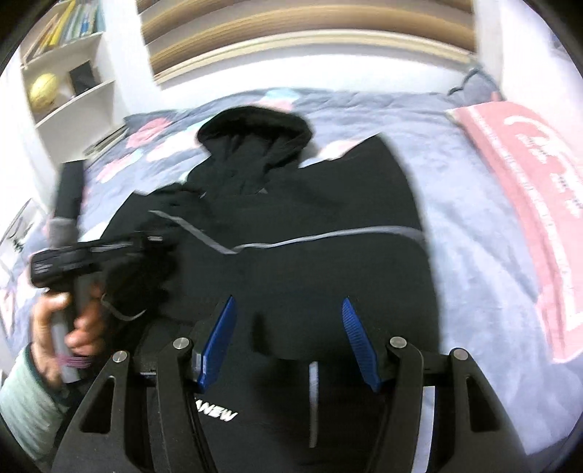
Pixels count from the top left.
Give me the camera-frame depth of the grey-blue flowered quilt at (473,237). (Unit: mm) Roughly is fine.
245 millimeters.
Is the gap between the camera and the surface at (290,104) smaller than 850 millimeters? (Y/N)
Y.
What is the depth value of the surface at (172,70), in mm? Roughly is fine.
670 millimeters.
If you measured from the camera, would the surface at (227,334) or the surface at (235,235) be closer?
The surface at (227,334).
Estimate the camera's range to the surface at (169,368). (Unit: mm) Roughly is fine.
60 millimeters.
